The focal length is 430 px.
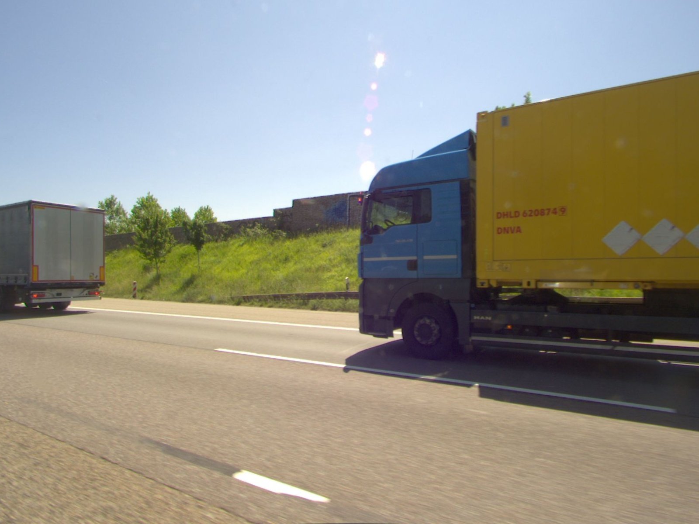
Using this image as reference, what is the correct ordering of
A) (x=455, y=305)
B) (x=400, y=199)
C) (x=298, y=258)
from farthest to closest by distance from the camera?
(x=298, y=258) > (x=400, y=199) > (x=455, y=305)

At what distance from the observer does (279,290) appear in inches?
914

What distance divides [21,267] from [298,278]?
12.3 metres

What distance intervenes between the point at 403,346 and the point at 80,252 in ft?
44.6

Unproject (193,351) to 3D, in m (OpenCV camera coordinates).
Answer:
(-3.02, 1.66, 8.27)

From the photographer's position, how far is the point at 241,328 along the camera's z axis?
11881mm

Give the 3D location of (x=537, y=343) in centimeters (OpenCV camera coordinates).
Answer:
(283, 118, 644)

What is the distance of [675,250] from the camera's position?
562cm

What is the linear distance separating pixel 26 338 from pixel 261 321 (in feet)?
19.6

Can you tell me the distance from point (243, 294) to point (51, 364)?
1425 cm

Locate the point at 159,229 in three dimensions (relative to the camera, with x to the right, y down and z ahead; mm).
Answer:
(-14230, -2300, 32092)

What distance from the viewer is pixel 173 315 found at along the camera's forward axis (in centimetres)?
1542

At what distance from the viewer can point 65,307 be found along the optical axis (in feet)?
59.4

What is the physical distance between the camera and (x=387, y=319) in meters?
7.97

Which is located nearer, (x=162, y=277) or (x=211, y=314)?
(x=211, y=314)

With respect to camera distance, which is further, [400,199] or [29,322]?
[29,322]

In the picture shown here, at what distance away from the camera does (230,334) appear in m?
10.5

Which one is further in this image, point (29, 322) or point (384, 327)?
point (29, 322)

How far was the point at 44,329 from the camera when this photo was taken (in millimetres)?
11622

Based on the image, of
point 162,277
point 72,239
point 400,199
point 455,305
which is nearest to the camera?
point 455,305

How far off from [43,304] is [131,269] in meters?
20.6

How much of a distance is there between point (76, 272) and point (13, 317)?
2404 millimetres

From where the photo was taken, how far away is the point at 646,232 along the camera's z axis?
5.77 metres
